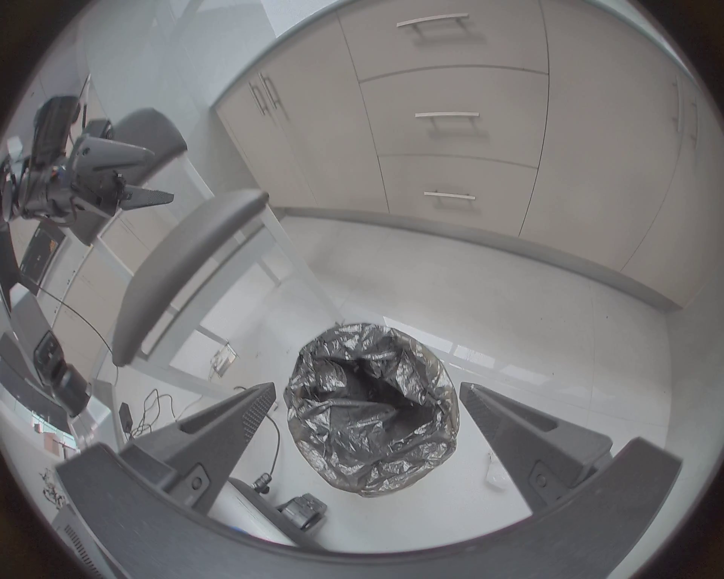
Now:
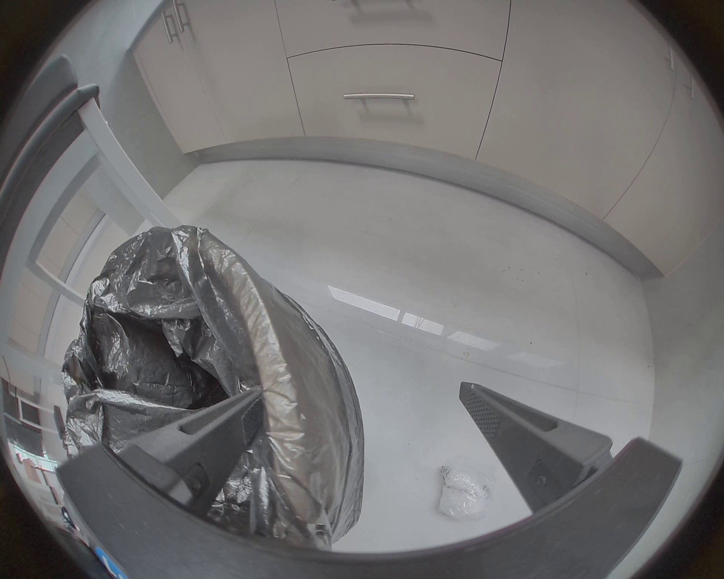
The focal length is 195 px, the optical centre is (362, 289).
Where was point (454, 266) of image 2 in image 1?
[501, 319]
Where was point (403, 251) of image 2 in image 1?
[467, 309]
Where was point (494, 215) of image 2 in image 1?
[532, 275]
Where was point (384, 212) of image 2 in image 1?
[452, 278]
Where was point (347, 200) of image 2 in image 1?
[425, 267]
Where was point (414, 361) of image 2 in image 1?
[474, 382]
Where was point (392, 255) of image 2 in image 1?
[459, 312]
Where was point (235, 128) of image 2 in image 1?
[327, 198]
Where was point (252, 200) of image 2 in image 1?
[349, 260]
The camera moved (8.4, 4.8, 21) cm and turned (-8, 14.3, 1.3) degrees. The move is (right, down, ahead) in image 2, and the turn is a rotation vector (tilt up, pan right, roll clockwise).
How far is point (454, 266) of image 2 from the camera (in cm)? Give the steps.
Match in image 1: (501, 319)
Lens distortion: too large to triangulate
Estimated depth: about 35.4 cm
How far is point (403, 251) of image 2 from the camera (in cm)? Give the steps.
Match in image 1: (467, 309)
Lens distortion: too large to triangulate
Estimated depth: about 37.6 cm
